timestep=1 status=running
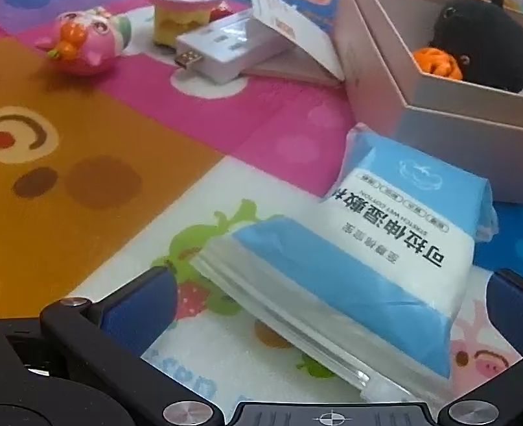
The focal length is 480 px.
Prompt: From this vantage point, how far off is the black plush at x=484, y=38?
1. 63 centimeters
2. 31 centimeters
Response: 2.

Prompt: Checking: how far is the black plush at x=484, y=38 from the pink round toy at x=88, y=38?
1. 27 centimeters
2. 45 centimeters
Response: 1.

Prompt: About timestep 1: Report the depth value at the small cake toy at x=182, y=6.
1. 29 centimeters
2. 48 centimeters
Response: 1.

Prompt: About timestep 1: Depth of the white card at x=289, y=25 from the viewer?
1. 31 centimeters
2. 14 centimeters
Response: 1.

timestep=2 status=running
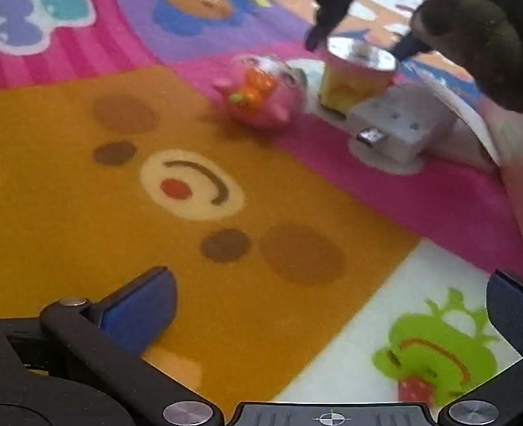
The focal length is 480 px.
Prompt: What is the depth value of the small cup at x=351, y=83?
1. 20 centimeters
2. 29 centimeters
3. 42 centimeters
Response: 2.

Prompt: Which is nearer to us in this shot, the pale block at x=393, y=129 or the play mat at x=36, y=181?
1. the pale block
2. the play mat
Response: 2.

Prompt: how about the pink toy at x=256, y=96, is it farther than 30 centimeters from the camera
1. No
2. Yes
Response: 1.

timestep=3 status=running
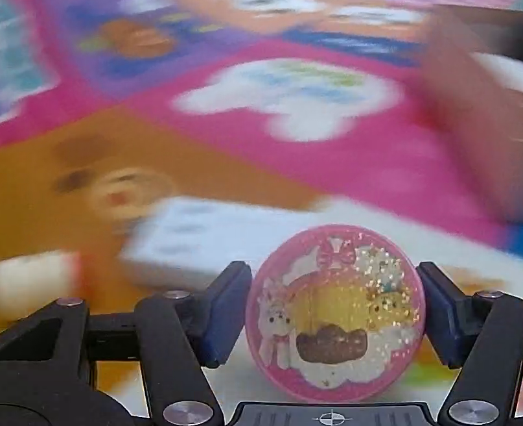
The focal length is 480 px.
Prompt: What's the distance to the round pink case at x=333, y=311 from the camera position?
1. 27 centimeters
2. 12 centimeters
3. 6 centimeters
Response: 2.

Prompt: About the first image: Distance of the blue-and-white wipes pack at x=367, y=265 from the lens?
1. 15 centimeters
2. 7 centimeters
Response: 1.

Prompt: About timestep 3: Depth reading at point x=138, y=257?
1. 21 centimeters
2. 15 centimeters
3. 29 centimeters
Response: 1.

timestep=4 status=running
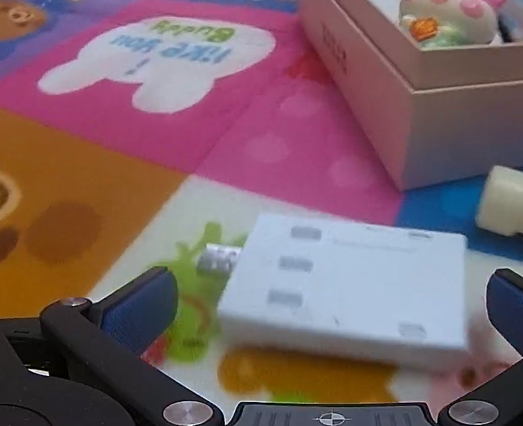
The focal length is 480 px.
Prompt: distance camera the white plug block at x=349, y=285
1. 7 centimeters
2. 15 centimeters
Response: 2.

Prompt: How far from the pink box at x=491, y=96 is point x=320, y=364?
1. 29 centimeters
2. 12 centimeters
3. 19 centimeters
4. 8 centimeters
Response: 2.

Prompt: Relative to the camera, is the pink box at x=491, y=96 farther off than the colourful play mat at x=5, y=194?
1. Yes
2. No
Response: 2.

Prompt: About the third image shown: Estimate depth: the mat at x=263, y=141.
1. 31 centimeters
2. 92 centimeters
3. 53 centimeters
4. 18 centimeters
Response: 1.

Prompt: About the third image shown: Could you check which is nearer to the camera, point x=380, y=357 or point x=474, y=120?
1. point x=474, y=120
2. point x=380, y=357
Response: 2.

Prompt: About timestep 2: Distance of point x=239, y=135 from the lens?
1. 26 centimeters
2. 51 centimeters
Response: 1.

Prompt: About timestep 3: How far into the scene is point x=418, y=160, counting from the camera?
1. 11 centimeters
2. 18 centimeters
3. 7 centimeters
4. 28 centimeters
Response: 4.

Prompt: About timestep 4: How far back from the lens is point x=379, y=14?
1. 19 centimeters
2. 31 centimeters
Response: 1.

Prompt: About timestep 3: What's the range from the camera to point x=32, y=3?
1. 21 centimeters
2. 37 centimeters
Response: 2.

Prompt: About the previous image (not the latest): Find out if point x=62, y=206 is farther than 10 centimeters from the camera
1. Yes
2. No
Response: 1.

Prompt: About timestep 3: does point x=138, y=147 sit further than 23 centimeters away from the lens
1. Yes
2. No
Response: 1.

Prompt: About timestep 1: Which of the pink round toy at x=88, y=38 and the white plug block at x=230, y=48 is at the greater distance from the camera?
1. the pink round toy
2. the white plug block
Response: 2.

